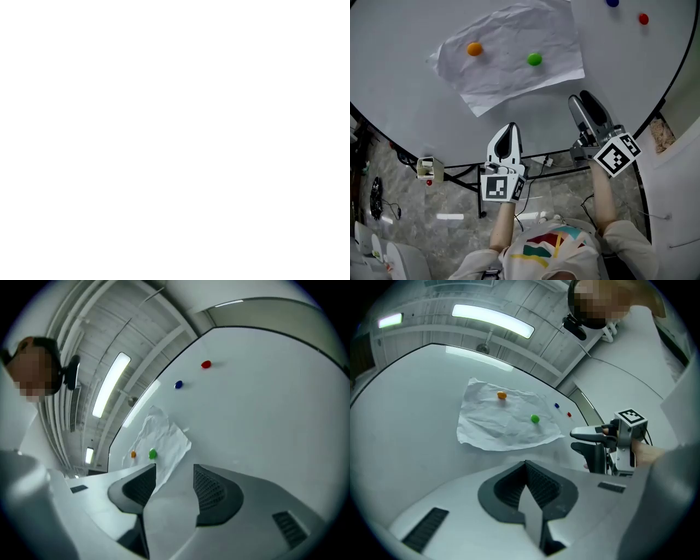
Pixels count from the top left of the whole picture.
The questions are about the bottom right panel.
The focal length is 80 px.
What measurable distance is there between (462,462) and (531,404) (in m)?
0.26

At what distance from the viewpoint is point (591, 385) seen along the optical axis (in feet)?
3.70

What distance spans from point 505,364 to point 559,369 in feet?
5.32

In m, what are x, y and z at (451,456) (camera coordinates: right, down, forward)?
(-0.118, 0.059, 0.100)

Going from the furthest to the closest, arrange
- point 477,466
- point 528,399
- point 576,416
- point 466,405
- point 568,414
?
point 576,416, point 568,414, point 528,399, point 466,405, point 477,466

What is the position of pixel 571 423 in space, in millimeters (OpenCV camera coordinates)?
(245, 20, 397)

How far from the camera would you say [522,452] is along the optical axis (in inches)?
6.78

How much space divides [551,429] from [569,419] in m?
0.21

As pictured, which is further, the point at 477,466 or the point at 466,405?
the point at 466,405

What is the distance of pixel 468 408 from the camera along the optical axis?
0.534ft

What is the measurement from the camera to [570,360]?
1.33m

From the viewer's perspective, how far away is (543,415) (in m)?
0.29

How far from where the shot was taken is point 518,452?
0.17m

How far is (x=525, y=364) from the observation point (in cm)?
145.4

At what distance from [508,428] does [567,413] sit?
382mm

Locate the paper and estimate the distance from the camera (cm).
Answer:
(497, 424), 18.0 cm

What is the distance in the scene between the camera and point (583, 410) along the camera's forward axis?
1.38 meters

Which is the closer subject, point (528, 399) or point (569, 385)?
point (528, 399)
